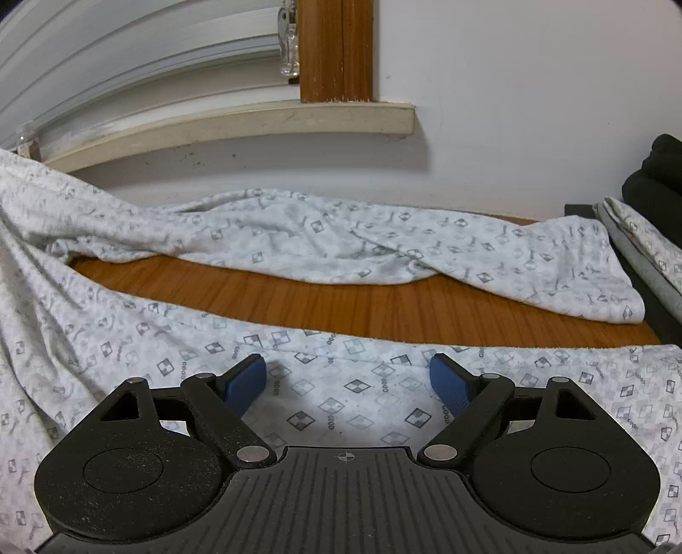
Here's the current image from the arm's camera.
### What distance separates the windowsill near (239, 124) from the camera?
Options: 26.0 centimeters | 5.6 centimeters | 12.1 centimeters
26.0 centimeters

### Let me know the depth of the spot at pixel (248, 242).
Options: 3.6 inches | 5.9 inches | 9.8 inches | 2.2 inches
9.8 inches

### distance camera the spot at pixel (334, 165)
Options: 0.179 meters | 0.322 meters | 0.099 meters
0.322 meters

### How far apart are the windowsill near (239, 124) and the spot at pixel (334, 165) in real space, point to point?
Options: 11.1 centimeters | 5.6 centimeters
11.1 centimeters

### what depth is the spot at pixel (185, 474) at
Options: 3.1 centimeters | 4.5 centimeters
4.5 centimeters

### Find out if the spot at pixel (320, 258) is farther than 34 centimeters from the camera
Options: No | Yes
No

